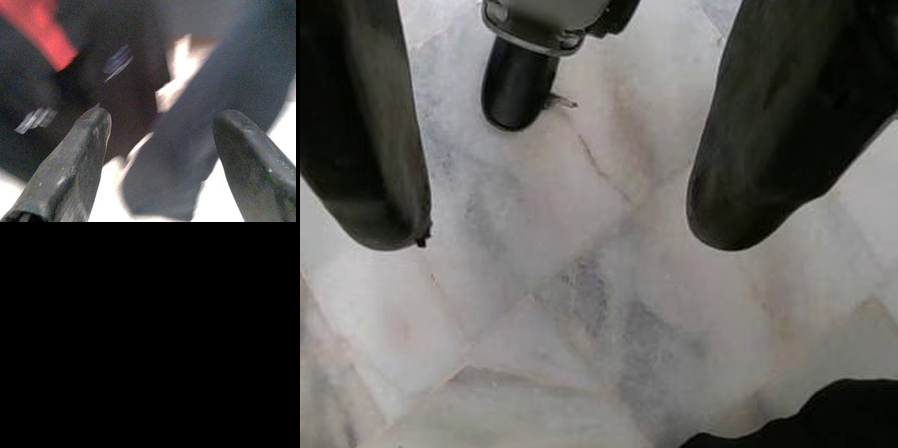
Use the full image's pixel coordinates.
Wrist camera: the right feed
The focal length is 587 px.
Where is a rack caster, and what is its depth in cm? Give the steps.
Location: (519, 76)
Edge pixels: (483, 77), (549, 99)
Span in the image = √((549 - 483)² + (99 - 77)²) = 70 px
Actual span ≈ 7.0 cm
Distance = focal length × actual span / span in the image = 587 × 7.0 / 70 = 58.7 cm
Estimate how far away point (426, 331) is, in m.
0.648
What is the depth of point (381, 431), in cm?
65.3
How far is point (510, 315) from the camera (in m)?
0.658
